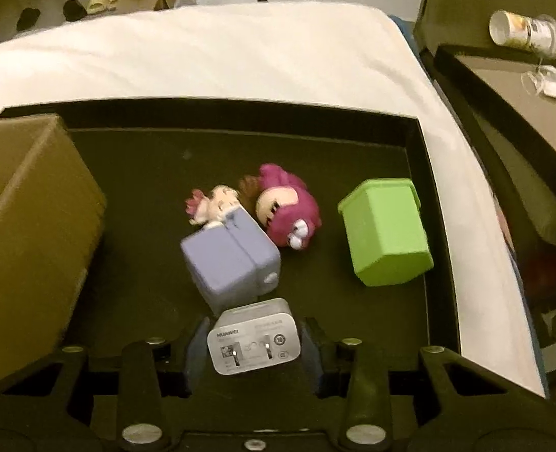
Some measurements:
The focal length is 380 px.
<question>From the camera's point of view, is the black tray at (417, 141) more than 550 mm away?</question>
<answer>No.</answer>
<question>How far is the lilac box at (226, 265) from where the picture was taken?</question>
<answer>Seen from the camera, the lilac box at (226, 265) lies at a depth of 202 mm.</answer>
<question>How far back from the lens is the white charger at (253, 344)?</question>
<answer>The range from the camera to the white charger at (253, 344) is 130 mm.</answer>
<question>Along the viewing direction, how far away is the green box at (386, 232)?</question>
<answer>From the viewpoint of this photo, the green box at (386, 232) is 214 mm away.</answer>
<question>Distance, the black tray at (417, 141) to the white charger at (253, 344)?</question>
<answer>The vector from the black tray at (417, 141) to the white charger at (253, 344) has a length of 237 mm.</answer>
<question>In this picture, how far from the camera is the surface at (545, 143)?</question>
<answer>The z-distance from the camera to the surface at (545, 143) is 315 mm.</answer>
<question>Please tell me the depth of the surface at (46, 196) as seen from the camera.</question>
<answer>In camera coordinates, the surface at (46, 196) has a depth of 172 mm.</answer>
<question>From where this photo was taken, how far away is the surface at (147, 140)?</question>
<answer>The surface at (147, 140) appears at a camera distance of 328 mm.</answer>
